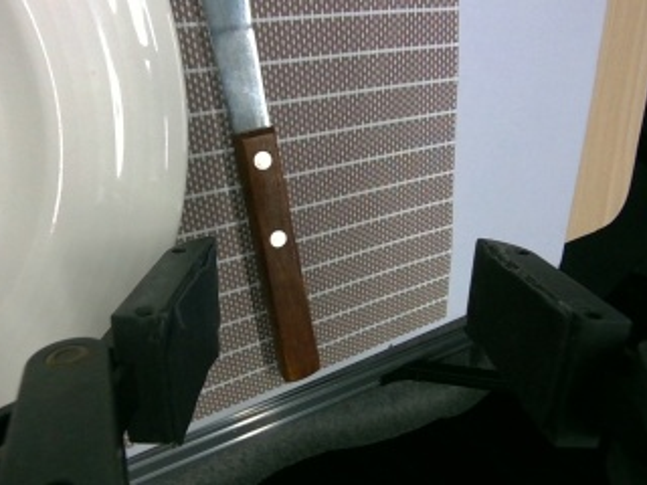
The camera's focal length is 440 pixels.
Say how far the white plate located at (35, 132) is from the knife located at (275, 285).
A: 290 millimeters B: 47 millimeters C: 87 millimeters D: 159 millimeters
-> C
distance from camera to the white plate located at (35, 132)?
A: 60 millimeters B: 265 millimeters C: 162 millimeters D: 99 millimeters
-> D
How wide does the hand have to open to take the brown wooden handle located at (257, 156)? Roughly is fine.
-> 13 millimeters
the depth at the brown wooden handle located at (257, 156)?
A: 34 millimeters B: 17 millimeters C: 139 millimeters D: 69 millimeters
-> C
